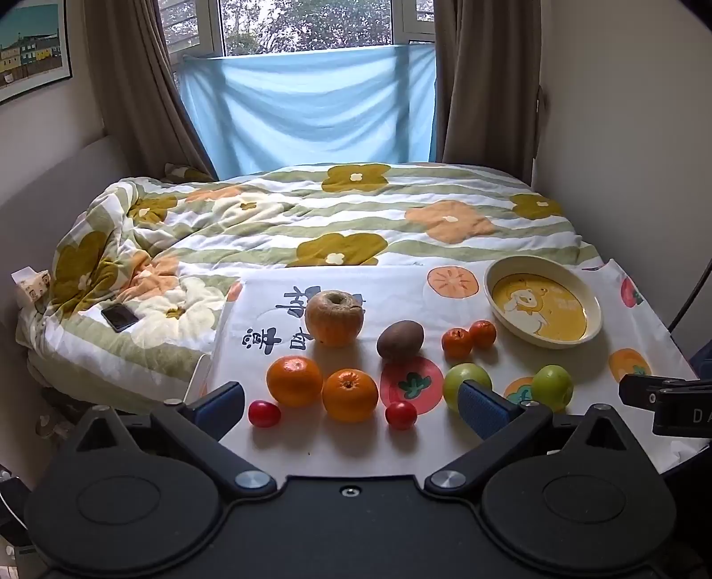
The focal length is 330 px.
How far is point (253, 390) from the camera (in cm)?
38.4
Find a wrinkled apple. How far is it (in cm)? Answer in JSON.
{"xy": [334, 317], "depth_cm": 39.2}
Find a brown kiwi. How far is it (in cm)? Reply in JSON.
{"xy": [400, 340], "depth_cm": 39.0}
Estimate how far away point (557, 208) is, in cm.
105.4
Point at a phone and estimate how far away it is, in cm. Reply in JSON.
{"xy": [119, 317], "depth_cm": 77.3}
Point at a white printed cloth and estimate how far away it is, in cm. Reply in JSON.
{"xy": [445, 445], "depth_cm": 32.0}
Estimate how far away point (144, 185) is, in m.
1.265
